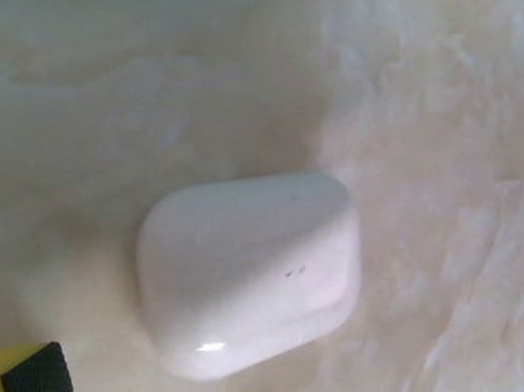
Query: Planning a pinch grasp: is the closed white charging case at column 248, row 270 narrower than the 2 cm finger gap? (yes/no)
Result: No.
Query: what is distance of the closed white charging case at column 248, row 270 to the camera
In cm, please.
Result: Estimated at 10.9 cm.
